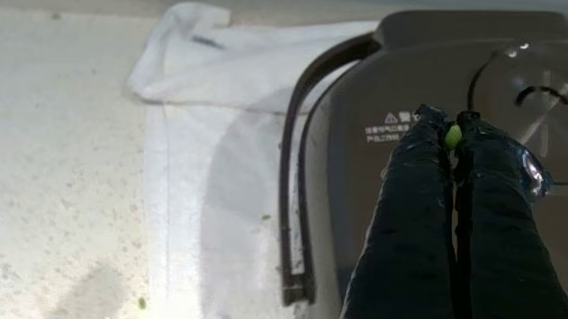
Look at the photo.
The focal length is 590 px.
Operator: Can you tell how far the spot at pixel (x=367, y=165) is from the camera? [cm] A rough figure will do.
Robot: 30 centimetres from the camera.
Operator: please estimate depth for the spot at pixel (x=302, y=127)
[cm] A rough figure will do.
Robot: About 38 centimetres.
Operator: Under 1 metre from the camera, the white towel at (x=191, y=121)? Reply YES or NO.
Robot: YES
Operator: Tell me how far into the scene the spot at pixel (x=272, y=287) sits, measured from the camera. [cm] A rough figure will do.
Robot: It's 48 centimetres away.
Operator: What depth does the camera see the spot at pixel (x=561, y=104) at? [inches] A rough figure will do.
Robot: 12 inches.
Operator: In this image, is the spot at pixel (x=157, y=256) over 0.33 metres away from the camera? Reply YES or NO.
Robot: YES
